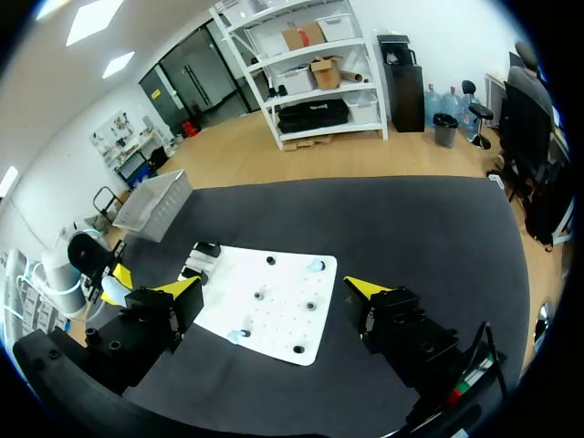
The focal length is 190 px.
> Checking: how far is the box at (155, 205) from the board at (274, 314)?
~42.6 centimeters.
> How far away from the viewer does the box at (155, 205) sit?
~45.4 centimeters.
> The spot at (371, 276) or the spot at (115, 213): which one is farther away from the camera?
The spot at (115, 213).
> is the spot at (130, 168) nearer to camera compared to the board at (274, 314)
No.
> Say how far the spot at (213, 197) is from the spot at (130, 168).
~390.2 centimeters.
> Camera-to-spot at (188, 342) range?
~25.2 centimeters.
